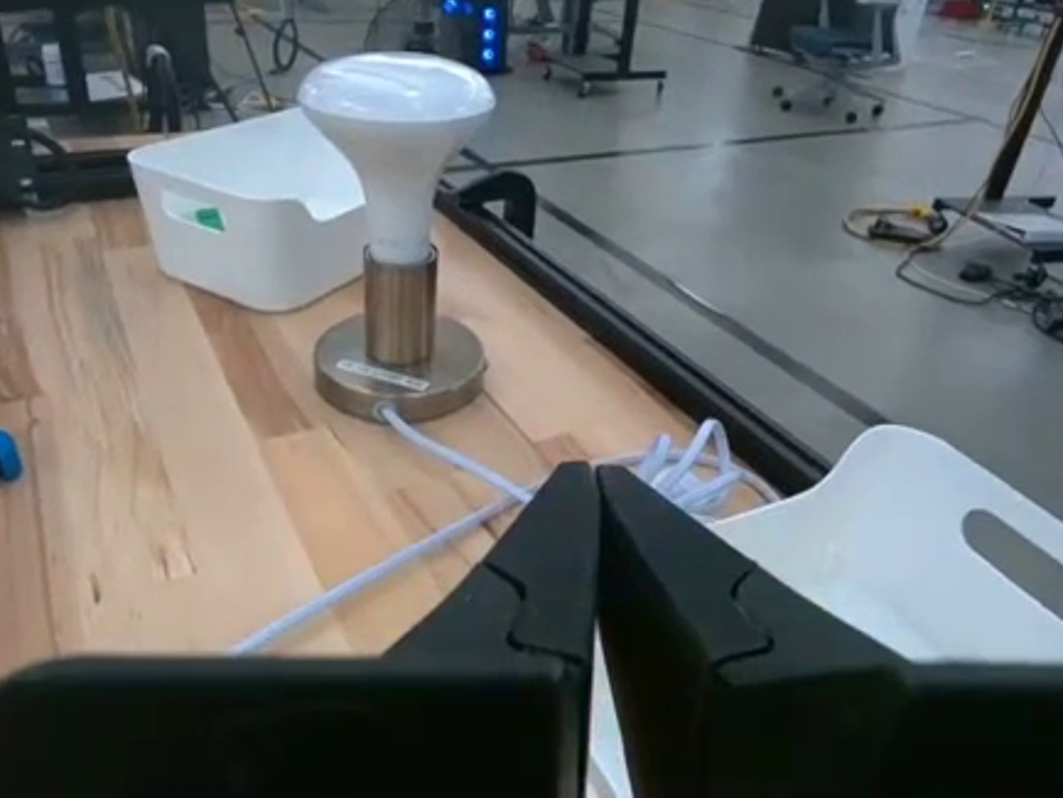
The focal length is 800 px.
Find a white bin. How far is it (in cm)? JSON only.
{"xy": [298, 222], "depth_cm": 49.4}
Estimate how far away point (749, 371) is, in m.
2.203
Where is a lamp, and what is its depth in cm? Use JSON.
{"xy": [401, 106], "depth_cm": 35.9}
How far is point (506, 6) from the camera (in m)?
4.496
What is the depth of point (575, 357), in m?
0.504
